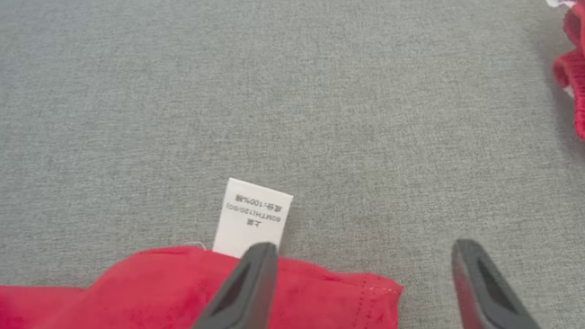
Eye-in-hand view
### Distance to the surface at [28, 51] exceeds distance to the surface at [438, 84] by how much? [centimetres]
6.2 cm

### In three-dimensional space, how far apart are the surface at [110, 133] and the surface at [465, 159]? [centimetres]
18.3 cm

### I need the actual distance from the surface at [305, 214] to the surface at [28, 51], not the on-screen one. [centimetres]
20.9 cm

